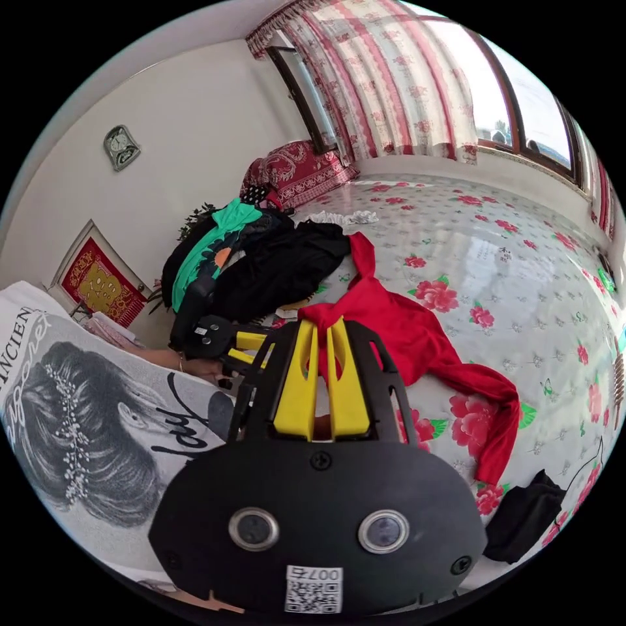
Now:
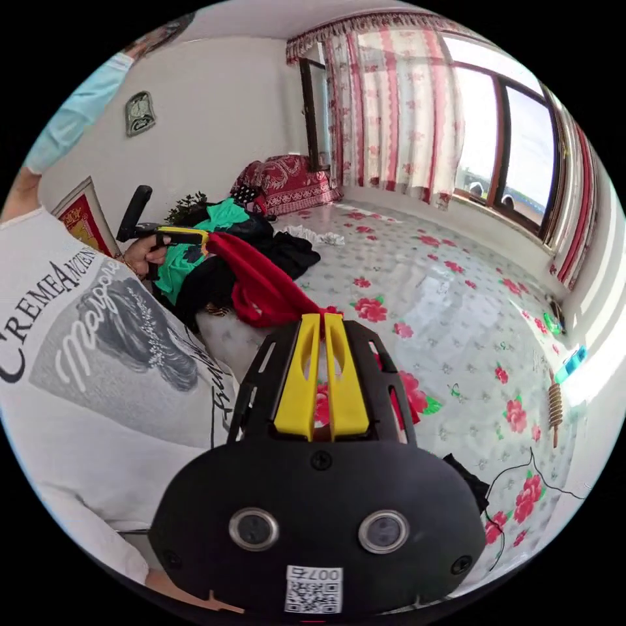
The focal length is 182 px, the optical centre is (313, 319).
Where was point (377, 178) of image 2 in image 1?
[391, 144]
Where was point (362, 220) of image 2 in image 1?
[389, 191]
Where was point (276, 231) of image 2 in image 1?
[296, 222]
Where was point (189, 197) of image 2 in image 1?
[196, 211]
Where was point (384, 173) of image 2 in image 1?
[397, 138]
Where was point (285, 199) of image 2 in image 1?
[298, 189]
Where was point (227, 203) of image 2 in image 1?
[234, 204]
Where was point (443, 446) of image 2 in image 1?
[538, 461]
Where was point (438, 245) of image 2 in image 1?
[481, 204]
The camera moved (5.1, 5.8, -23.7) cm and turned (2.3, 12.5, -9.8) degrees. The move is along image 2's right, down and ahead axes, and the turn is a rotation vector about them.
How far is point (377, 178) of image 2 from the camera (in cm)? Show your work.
In image 1: (391, 144)
Lens distortion: too large to triangulate
Depth by eye ≈ 203.5 cm
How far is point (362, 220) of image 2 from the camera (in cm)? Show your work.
In image 1: (389, 191)
Lens distortion: too large to triangulate
Depth by eye ≈ 205.2 cm
